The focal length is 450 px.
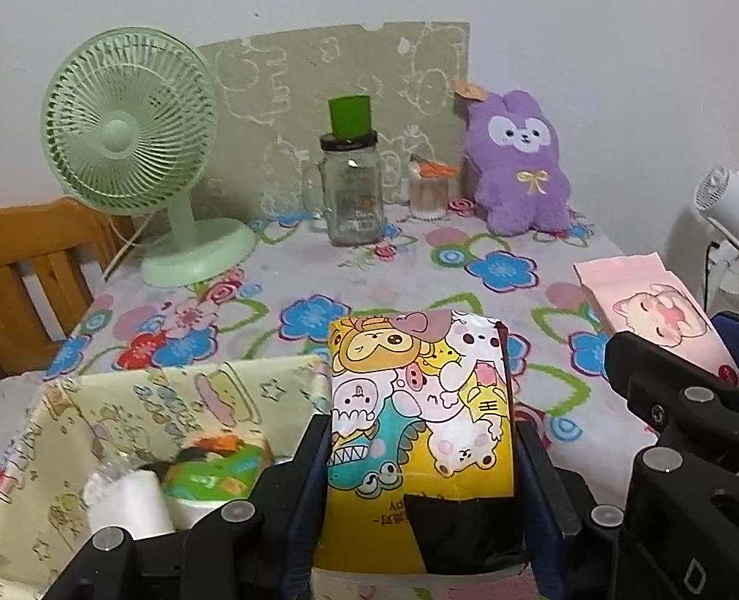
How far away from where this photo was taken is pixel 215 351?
42.2cm

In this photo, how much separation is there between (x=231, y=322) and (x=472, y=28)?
1.696ft

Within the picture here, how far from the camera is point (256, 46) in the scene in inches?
21.85

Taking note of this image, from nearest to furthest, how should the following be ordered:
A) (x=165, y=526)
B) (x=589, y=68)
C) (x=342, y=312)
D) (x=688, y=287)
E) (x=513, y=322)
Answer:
(x=165, y=526), (x=513, y=322), (x=342, y=312), (x=589, y=68), (x=688, y=287)

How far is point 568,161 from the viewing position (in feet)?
2.21

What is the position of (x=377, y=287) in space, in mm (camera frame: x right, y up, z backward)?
(8, 14, -490)

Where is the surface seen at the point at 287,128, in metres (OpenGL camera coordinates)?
(-0.126, 0.253, -0.627)

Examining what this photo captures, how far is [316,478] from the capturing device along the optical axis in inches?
3.65

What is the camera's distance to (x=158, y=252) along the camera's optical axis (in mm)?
582

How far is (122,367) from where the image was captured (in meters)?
0.41

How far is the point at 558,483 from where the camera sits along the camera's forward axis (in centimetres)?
8.1

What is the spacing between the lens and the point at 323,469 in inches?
3.86

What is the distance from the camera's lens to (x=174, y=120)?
0.41 metres

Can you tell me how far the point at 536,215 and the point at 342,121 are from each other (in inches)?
10.92

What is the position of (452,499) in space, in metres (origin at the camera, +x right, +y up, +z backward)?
(0.017, -0.044, -0.090)

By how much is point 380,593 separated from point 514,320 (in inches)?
11.22

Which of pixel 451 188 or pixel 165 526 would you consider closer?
pixel 165 526

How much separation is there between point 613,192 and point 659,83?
22.4cm

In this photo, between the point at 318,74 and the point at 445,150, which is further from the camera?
the point at 445,150

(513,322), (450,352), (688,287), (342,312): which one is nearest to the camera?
(450,352)

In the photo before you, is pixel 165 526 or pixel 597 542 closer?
pixel 597 542

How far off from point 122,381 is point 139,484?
9.0cm

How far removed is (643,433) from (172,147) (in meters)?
0.51
